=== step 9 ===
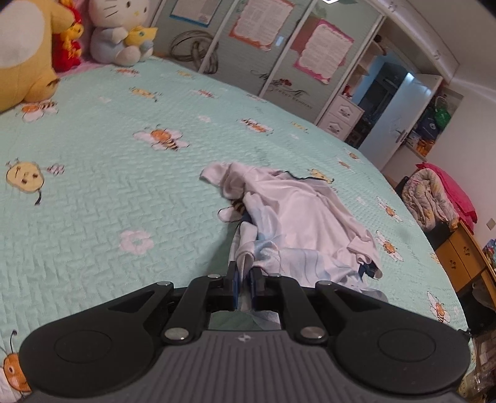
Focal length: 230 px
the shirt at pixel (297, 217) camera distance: 20.5 inches
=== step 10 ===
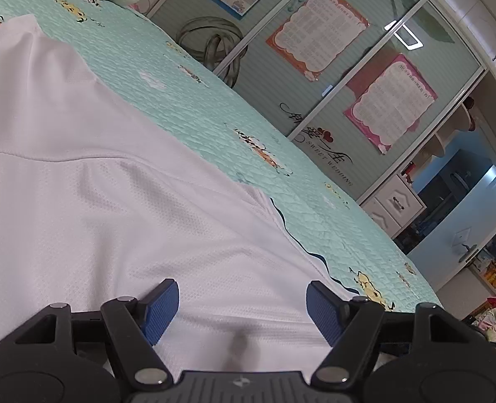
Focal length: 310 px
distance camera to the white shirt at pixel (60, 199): 4.9 inches
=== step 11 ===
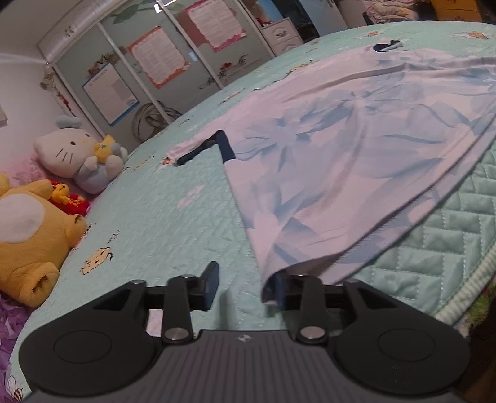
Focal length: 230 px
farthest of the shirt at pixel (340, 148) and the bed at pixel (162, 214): The bed
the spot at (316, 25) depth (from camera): 102.4 inches
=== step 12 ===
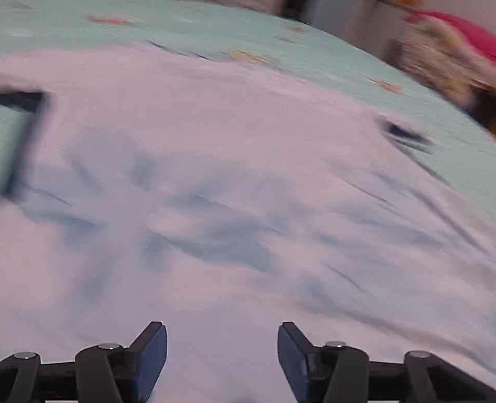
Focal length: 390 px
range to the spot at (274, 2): 96.0 inches
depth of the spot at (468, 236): 14.9 inches
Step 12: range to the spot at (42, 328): 6.4 inches
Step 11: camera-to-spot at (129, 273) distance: 10.8 inches
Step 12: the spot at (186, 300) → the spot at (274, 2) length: 104.9 inches
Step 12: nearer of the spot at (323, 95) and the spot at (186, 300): The spot at (186, 300)
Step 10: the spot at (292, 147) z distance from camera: 40.8 inches
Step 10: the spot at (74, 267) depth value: 4.2 inches
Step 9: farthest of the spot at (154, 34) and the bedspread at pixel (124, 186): The spot at (154, 34)
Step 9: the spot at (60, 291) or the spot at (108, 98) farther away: The spot at (108, 98)
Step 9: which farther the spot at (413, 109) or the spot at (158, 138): The spot at (413, 109)
